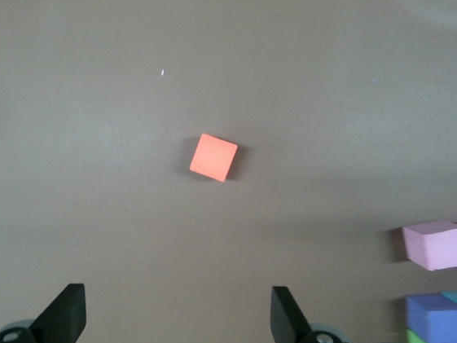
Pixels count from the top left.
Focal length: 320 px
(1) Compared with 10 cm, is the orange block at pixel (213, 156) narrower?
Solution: yep
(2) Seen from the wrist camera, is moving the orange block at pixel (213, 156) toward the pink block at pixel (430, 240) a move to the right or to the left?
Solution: right
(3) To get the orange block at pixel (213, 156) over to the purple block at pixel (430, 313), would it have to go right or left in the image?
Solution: right
